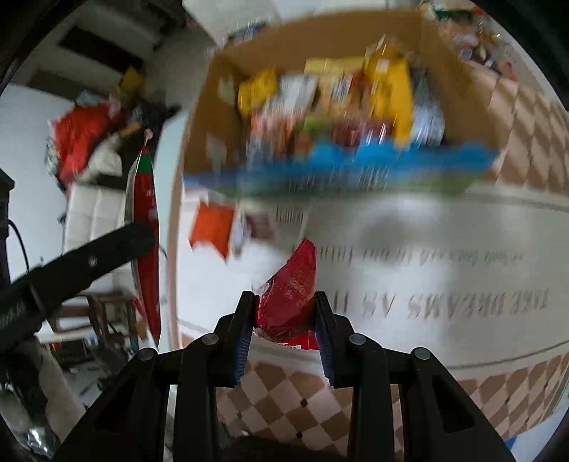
**Question:** If I'm looking through this camera, how far away is point (232, 227)?
**Answer:** 347 mm

**Question:** What's the length of the vector from the small red packet at (290, 291) to point (354, 279)?
**Answer:** 181 mm

**Question:** Depth estimate for the small red packet at (290, 291), please.
**Answer:** 114 mm

**Question:** Compare the depth of point (197, 302) and point (335, 240). Which is farther?
**Answer:** point (197, 302)

